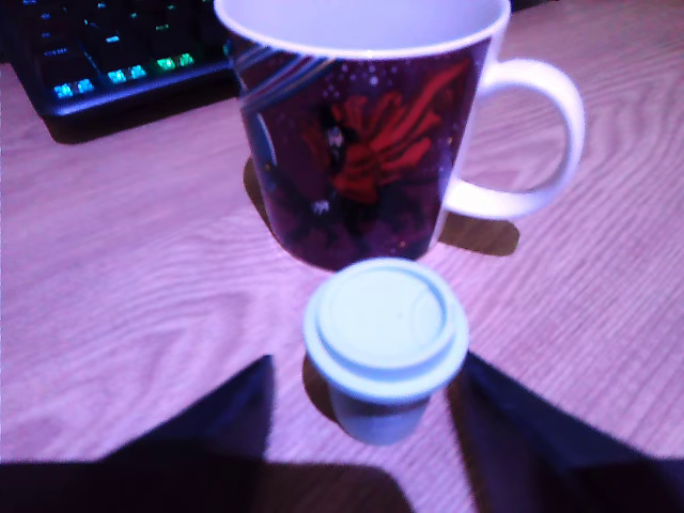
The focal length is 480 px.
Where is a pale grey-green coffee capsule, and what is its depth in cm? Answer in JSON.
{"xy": [385, 353], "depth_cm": 9.7}
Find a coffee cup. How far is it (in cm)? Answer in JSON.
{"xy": [363, 159], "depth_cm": 13.1}
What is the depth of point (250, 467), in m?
0.107
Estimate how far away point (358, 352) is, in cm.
9.6
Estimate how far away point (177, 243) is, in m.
0.181
